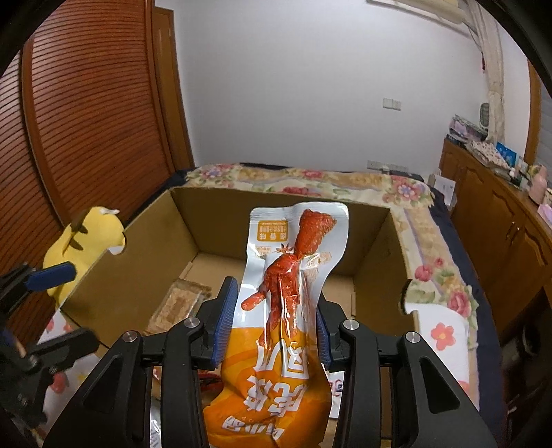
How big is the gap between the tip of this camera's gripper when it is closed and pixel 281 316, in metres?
0.03

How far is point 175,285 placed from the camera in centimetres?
28.3

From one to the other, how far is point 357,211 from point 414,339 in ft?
0.61

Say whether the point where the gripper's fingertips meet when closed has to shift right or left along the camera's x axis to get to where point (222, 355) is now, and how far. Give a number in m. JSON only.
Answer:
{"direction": "left", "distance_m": 0.021}

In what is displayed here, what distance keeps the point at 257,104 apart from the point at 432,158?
1.69 metres

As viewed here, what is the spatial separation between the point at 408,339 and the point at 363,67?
6.188 ft

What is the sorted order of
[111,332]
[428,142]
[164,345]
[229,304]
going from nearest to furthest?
[164,345]
[229,304]
[111,332]
[428,142]

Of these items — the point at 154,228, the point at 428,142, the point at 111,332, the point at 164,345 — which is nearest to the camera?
the point at 164,345

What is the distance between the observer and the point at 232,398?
79 millimetres

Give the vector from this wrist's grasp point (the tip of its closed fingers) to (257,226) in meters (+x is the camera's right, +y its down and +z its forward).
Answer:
(-0.010, -0.038, 0.016)

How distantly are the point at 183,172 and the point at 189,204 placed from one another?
38.19 inches

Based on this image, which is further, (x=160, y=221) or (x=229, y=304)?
(x=160, y=221)

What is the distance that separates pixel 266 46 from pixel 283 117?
2.241 feet

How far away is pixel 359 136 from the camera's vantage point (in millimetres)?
1609

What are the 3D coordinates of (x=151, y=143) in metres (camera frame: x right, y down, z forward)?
(-0.604, -0.432, 0.900)

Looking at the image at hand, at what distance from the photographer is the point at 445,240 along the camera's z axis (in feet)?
2.22

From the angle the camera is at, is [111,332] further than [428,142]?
No

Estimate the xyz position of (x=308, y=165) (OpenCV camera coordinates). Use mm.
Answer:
(357, -592, 1917)

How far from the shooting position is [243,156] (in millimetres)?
2015

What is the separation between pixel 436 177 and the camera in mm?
1371

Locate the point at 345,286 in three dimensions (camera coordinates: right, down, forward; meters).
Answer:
(0.107, 0.082, 0.279)

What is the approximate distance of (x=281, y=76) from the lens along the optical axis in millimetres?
1437

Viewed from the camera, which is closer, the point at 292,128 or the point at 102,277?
the point at 102,277

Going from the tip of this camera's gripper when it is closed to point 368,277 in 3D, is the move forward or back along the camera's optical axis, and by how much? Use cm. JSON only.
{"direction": "forward", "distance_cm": 10.6}

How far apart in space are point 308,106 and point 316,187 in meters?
0.97

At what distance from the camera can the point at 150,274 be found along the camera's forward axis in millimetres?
249

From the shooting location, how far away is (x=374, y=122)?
1487 millimetres
